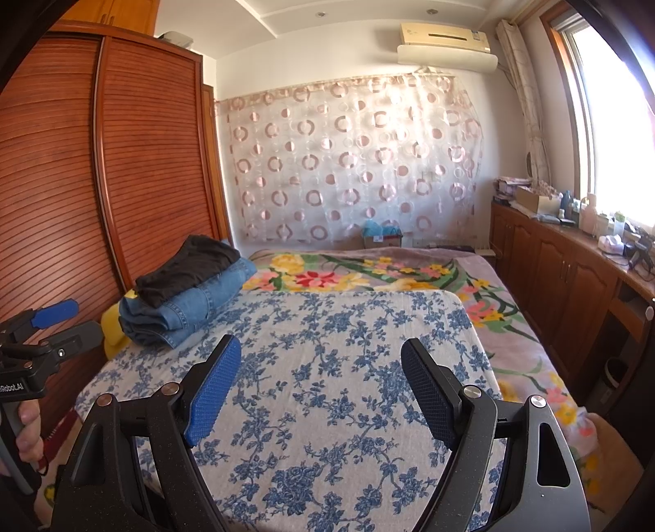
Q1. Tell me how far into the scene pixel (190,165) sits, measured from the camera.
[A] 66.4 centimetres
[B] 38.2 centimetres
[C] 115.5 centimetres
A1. [C]

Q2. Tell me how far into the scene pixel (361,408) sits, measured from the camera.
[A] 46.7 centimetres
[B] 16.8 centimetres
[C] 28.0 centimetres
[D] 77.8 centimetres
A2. [C]

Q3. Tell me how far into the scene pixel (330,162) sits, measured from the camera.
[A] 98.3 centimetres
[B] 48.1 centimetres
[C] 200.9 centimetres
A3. [C]

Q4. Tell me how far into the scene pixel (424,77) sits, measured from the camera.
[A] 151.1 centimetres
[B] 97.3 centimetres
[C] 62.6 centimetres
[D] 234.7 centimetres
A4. [A]

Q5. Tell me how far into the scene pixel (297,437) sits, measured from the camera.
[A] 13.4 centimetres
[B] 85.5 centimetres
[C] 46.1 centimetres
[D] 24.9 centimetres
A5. [D]

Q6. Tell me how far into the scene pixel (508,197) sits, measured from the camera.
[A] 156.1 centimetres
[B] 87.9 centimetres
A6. [A]

